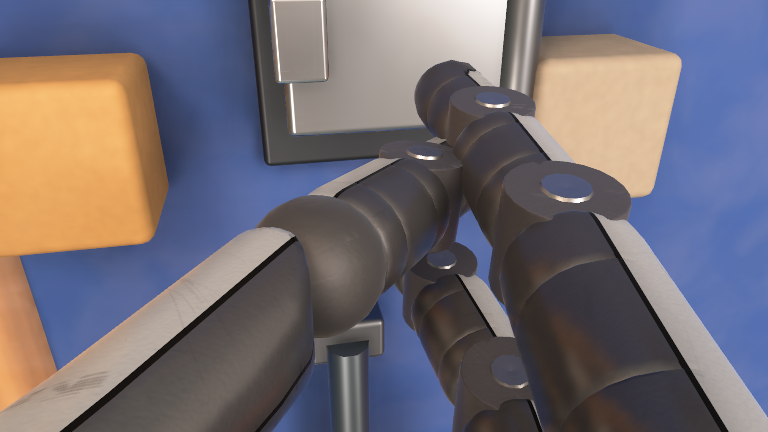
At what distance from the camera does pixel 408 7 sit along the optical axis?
0.197m

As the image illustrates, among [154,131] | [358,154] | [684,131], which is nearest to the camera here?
[154,131]

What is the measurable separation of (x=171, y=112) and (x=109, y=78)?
5.2cm

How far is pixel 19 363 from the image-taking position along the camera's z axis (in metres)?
0.293

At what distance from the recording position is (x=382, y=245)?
0.262 feet

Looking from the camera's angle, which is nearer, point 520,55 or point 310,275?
point 310,275

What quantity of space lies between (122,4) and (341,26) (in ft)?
0.288

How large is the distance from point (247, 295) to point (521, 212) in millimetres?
38

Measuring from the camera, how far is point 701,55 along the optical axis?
0.276 m

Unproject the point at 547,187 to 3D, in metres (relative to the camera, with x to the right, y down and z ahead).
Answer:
(0.023, -0.004, 0.081)

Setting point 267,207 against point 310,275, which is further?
point 267,207

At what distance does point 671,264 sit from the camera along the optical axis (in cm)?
33.2

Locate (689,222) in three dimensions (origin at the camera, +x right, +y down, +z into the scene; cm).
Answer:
(16.7, 0.4, 32.1)

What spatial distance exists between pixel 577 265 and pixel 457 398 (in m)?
0.047

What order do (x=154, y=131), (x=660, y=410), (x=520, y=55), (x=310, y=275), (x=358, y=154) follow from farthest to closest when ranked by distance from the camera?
(x=358, y=154)
(x=154, y=131)
(x=520, y=55)
(x=310, y=275)
(x=660, y=410)

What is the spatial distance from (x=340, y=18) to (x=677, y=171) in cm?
20.4

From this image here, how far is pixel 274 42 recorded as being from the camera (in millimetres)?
188

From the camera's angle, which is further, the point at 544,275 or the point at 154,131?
the point at 154,131

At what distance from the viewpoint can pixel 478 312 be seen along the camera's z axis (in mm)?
115

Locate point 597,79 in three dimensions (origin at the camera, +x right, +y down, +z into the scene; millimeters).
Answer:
(79, -50, 216)

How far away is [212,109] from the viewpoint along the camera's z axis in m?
0.242

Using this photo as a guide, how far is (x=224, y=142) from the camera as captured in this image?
249mm

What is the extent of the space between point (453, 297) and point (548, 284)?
2.03 inches
